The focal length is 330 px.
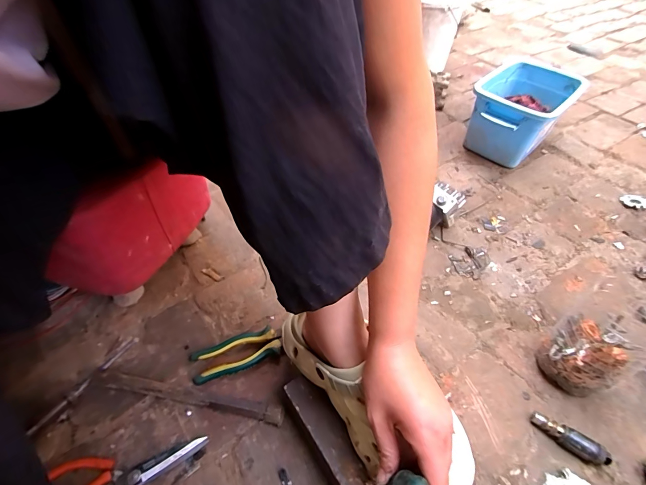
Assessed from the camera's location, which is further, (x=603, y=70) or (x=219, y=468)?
(x=603, y=70)

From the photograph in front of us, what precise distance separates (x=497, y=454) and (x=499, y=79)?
0.896 metres

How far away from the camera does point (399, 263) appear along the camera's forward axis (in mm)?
290

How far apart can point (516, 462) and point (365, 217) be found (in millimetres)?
423

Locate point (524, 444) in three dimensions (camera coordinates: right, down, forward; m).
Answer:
(0.261, 0.262, 0.434)

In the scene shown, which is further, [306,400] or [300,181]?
[306,400]

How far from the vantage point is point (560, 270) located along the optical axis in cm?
63.2

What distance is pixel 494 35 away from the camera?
163.1cm

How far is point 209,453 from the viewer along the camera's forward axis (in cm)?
42.1

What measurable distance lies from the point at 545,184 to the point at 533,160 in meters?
0.102

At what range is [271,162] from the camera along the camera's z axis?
192mm

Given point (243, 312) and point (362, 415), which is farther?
point (243, 312)

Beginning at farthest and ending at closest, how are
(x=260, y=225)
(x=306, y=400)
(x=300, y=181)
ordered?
(x=306, y=400)
(x=260, y=225)
(x=300, y=181)

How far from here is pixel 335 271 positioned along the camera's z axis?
22.7 centimetres

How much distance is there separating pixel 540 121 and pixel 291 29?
773 mm

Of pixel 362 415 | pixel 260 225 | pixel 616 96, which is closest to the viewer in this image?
pixel 260 225

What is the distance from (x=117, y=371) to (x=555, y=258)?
2.567ft

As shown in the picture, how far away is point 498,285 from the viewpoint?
61.3 centimetres

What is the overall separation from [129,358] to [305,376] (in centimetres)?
27.7

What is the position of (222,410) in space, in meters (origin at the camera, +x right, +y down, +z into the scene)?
(-0.136, 0.229, 0.455)

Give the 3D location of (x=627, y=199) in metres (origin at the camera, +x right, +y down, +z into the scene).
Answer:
(0.707, -0.099, 0.774)

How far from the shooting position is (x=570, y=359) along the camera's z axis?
45.4 cm

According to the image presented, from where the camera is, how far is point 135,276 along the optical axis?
479mm
